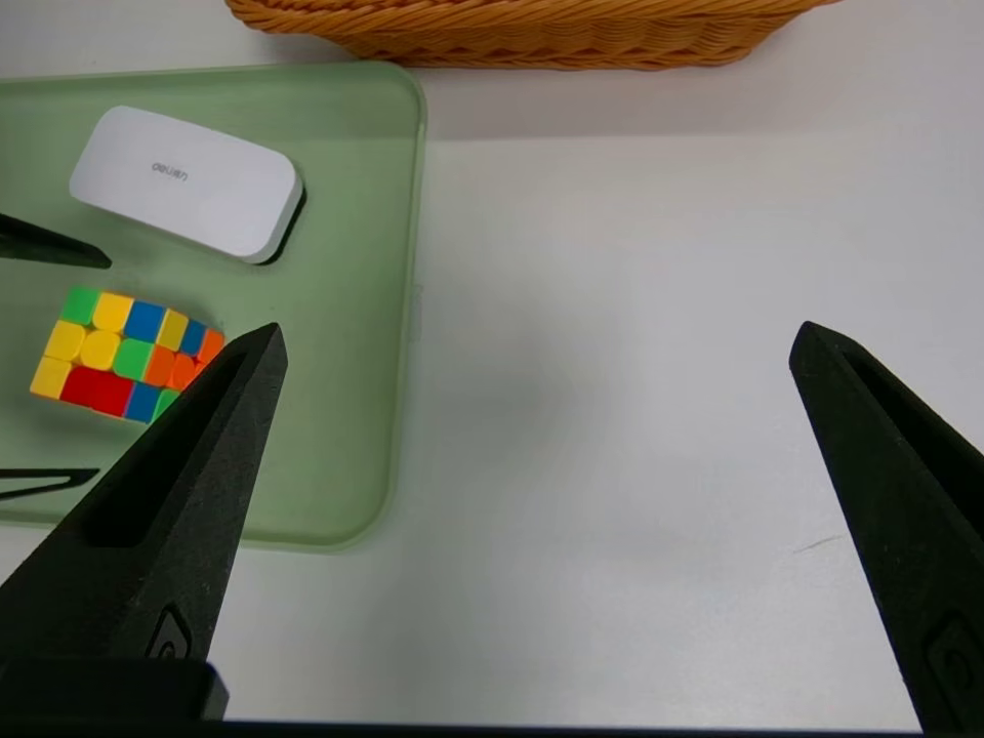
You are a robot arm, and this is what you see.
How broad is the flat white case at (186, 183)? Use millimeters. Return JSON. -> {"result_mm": 61}
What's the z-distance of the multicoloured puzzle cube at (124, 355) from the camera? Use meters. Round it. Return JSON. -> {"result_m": 0.31}
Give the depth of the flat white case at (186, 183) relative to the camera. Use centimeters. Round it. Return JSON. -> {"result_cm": 35}
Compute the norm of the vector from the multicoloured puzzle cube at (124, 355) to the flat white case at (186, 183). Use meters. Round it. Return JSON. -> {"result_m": 0.10}
